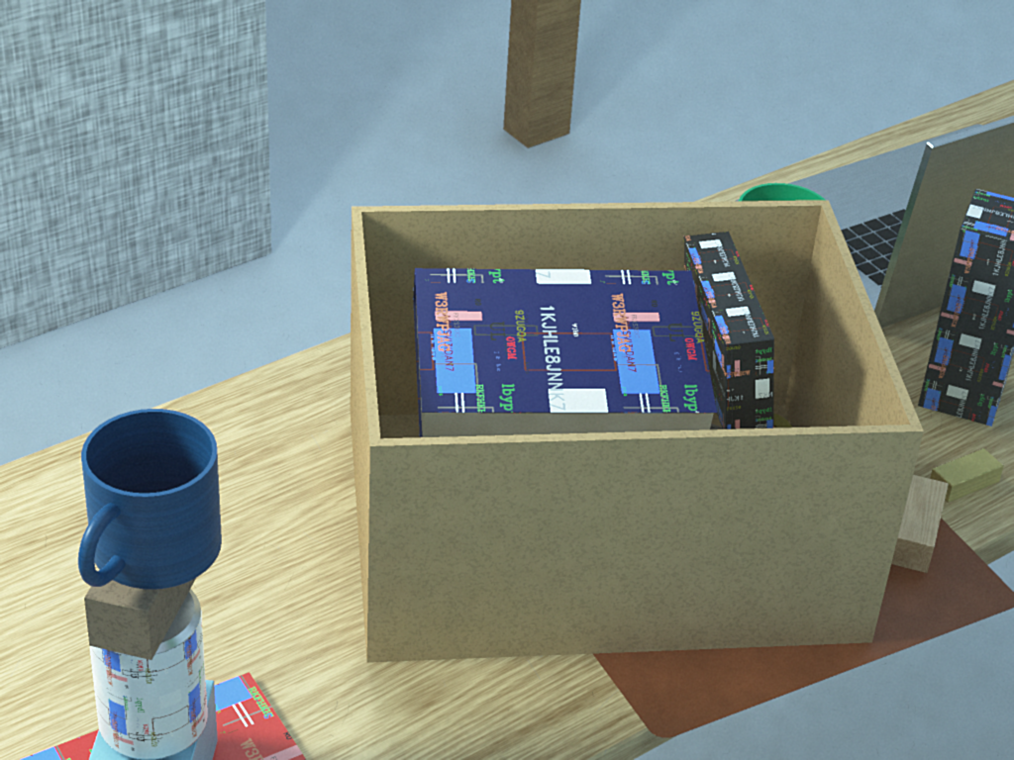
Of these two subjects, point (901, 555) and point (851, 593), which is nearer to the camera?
point (851, 593)

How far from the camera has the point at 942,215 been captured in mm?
1819

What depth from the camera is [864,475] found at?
1453 millimetres

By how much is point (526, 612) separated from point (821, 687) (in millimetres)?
1081

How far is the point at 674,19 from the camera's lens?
3843 millimetres

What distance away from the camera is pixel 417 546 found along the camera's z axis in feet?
4.761

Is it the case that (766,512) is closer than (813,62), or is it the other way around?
(766,512)

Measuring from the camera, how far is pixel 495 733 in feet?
4.837

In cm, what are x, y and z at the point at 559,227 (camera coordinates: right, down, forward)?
(4.4, -12.7, 164.2)

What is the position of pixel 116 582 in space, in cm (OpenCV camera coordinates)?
(-24.7, 12.8, 125.3)

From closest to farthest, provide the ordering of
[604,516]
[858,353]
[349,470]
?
[604,516]
[858,353]
[349,470]

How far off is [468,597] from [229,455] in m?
0.314

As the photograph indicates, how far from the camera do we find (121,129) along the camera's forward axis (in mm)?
2845

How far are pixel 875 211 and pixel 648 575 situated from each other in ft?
2.241

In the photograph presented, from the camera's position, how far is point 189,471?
1289mm

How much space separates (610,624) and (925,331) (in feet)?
1.788

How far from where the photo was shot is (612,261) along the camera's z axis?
1670 mm
